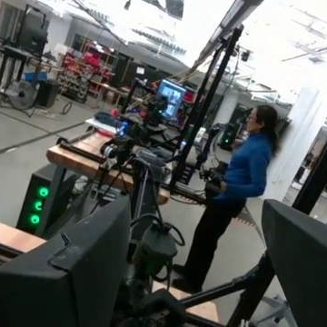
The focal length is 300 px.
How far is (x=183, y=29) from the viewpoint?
17.080 ft

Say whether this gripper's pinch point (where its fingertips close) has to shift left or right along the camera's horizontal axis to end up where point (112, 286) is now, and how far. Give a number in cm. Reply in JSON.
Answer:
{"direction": "left", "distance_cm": 2.7}

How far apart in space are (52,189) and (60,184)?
59 mm

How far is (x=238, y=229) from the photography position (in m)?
4.116

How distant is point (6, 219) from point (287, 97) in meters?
4.668

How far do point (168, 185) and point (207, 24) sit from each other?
4.021 metres

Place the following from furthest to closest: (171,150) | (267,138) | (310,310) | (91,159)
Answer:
(171,150), (267,138), (91,159), (310,310)

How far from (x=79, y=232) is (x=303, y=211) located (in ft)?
2.274

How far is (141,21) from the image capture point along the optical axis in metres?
5.335

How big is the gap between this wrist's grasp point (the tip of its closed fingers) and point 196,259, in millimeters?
2333

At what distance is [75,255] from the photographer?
0.066m

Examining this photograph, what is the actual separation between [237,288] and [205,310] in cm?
20.5

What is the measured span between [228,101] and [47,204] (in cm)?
408.2

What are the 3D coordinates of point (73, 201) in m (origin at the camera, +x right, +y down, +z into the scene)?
(-0.820, 0.347, 2.723)

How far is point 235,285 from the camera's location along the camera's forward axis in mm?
745

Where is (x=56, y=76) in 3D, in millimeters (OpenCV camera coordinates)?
(-2029, -1653, 5655)

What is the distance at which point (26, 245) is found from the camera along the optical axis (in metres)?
0.864

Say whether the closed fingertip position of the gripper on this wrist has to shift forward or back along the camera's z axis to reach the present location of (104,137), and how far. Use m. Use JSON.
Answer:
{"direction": "forward", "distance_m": 2.229}

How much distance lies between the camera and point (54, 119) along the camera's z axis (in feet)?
18.234

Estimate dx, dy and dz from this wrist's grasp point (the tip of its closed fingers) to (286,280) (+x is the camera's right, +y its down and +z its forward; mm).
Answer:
(24, 16, -22)

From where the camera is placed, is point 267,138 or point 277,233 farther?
point 267,138

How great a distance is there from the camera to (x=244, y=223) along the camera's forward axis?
14.603ft

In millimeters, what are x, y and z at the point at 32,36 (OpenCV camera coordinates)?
(-2297, -2221, 5201)

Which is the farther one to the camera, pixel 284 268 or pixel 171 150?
pixel 171 150

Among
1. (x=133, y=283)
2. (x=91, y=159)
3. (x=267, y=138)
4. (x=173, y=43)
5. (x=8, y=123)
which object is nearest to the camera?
(x=133, y=283)

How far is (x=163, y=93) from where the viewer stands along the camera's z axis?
10.254ft

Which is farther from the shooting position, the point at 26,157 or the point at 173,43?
the point at 173,43
